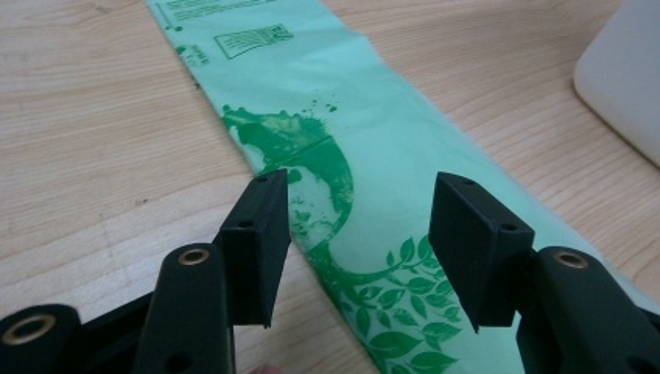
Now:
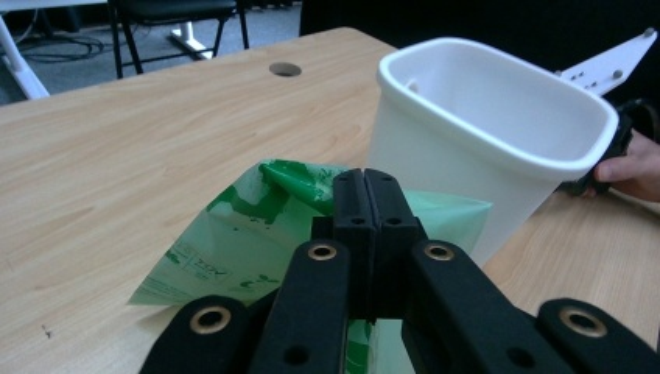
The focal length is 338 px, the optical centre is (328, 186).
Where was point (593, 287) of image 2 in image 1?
out of view
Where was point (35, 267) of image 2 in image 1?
[185, 21]
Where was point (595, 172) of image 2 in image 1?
out of view
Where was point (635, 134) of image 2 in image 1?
out of view
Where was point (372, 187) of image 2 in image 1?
on the gripper
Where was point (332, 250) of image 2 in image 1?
on the gripper
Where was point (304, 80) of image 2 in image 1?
out of view
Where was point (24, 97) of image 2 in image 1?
out of view
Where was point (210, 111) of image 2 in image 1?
out of view
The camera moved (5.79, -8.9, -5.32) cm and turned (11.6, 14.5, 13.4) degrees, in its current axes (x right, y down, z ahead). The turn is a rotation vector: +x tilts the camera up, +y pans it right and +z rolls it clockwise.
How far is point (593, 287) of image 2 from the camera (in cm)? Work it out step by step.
Same point in image 1: out of view, so can't triangulate
Depth ≈ 30.2 cm
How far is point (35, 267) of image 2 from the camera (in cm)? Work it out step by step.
Same point in image 1: (185, 21)
Lens distortion: small
Corrected for the turn = (185, 21) rotated by (-11.6, -14.5, -13.4) degrees = (53, 129)
Parallax in y = 129 - 267 = -138 px
Pixels from centre = 129 - 186 = -57 px
Depth = (focal length × move down - pixels from centre × move ahead) / parallax = (338 × (-8.9) - (-57) × (-5.32)) / (-138) = (-3008.2 - 303.24) / (-138) = -3311.44 / (-138) = 24.0 cm
